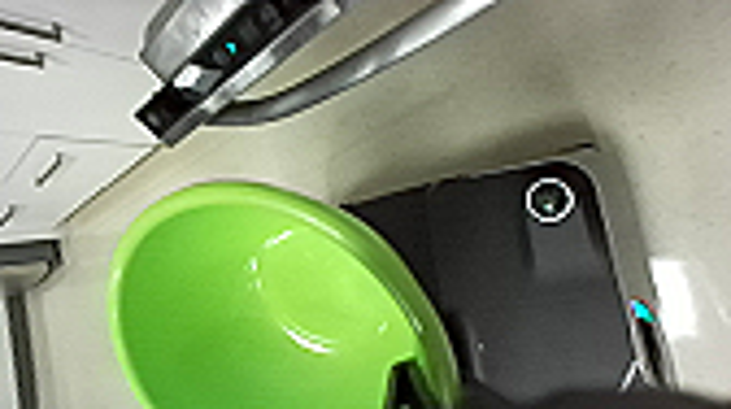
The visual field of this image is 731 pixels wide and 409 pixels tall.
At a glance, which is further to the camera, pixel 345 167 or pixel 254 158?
pixel 254 158

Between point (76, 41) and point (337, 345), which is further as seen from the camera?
point (76, 41)

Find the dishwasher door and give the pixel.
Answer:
[250,50]

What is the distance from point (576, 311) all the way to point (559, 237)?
0.09 metres

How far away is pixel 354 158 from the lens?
101.9 centimetres

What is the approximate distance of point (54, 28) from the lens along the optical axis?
2.639 ft

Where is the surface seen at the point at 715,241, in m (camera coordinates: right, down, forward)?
(0.562, 0.059, 0.627)

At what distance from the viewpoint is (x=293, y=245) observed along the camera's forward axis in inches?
6.77

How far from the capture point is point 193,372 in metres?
0.17

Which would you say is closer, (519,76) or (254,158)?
(519,76)

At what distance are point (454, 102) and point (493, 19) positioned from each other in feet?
0.58

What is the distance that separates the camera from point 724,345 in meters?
0.63

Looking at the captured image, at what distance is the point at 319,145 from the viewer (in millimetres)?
1090

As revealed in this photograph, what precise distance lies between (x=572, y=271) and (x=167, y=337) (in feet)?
1.53

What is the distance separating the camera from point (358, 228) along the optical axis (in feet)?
0.44

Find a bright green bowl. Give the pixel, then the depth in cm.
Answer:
(263,293), 18.1 cm

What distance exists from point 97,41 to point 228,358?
983mm

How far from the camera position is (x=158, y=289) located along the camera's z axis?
165 mm

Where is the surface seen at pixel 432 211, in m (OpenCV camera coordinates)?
(0.103, 0.010, 0.593)
